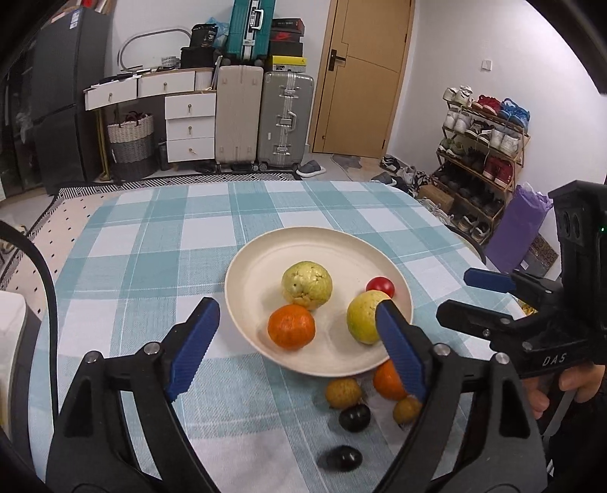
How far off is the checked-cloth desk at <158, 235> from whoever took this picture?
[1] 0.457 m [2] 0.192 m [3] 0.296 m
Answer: 3
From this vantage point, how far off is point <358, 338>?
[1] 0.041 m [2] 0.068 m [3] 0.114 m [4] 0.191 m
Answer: 4
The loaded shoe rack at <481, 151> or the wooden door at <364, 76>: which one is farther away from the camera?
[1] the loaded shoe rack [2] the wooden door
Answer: 2
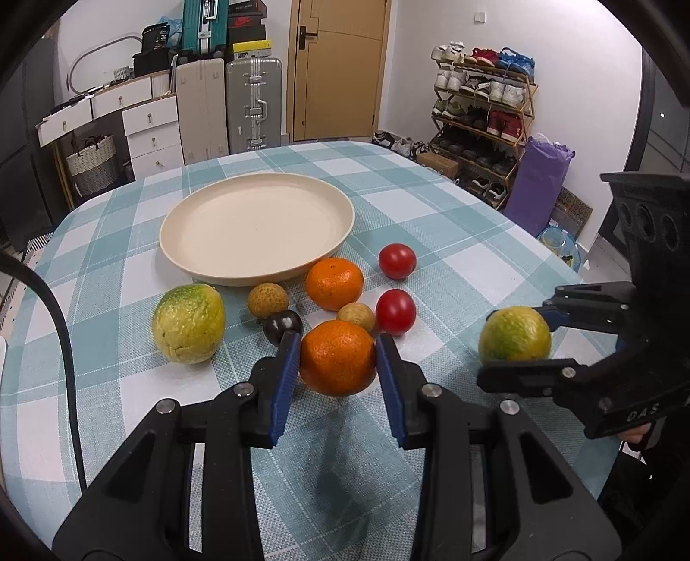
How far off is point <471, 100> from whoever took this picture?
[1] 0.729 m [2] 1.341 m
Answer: 2
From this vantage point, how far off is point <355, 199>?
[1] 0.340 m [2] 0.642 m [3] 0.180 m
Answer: 1
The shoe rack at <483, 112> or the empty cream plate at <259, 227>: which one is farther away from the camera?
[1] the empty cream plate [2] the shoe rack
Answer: 2
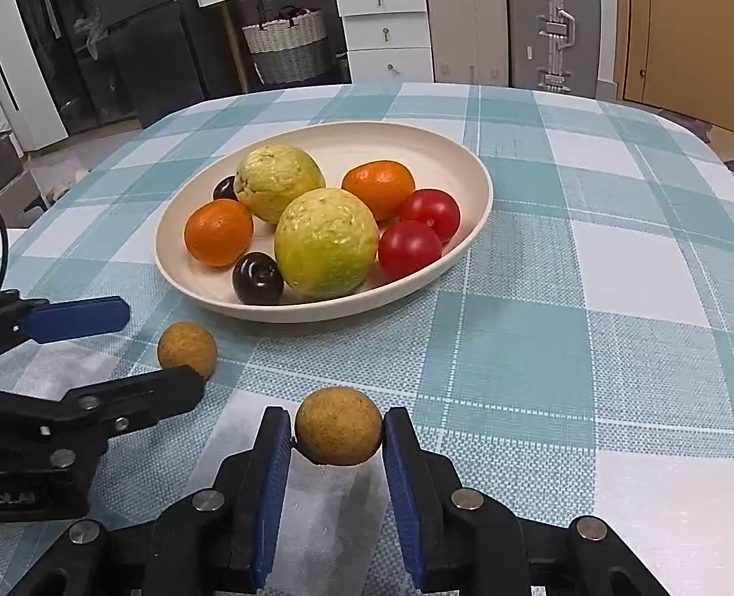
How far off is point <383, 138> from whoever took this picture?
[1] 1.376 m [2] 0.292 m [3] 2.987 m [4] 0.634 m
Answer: 2
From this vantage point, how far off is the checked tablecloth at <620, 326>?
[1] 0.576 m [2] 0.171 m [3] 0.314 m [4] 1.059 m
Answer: 2
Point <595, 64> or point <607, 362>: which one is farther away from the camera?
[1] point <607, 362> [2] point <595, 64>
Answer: 2
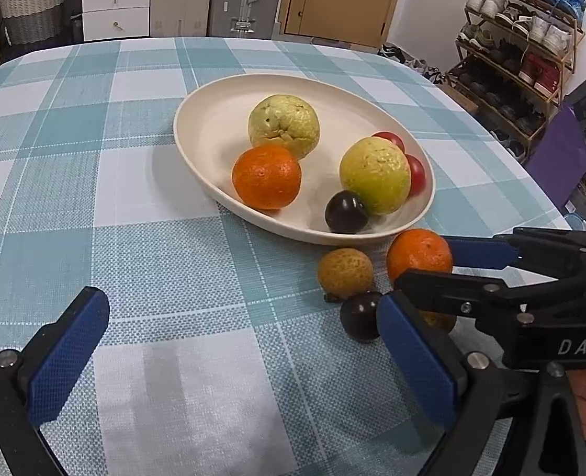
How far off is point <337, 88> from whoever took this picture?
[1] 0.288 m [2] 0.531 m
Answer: 1
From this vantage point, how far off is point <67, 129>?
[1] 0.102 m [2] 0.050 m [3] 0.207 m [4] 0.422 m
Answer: 3
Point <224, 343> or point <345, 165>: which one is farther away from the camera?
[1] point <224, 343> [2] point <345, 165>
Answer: 2
